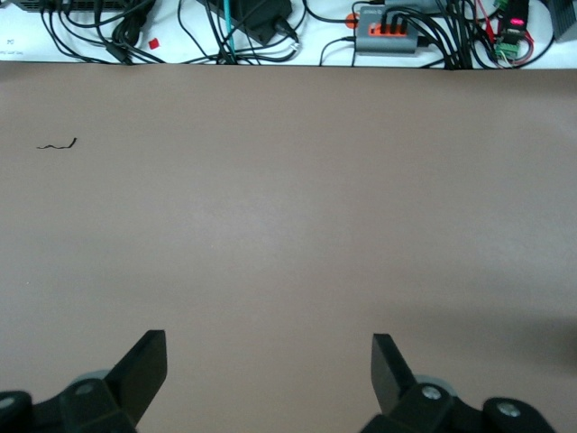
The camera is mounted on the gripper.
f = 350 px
| camera-to-pixel (440, 49) distance | 21.0 inches. |
| pixel (380, 365)/pixel (476, 80) farther from lens | Pixel (476, 80). |
| sensor-to-pixel (233, 348) distance | 22.3 inches. |
| direct distance pixel (187, 317)–pixel (247, 216) | 7.7 inches. |
| pixel (187, 317) distance to camera | 23.0 inches. |
| pixel (380, 365) to pixel (233, 348) dist | 18.7 inches. |
